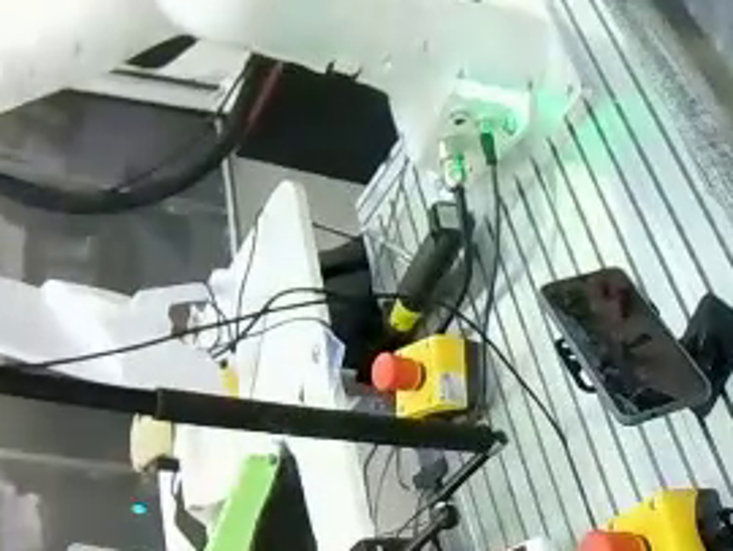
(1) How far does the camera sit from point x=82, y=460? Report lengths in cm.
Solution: Looks like 292.5 centimeters.
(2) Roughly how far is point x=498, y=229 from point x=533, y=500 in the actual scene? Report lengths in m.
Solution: Approximately 0.283 meters.
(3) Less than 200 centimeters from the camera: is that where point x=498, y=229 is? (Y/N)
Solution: Y
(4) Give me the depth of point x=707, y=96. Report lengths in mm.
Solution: Looks like 487 millimeters.
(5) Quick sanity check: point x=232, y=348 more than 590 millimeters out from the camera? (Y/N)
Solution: Y
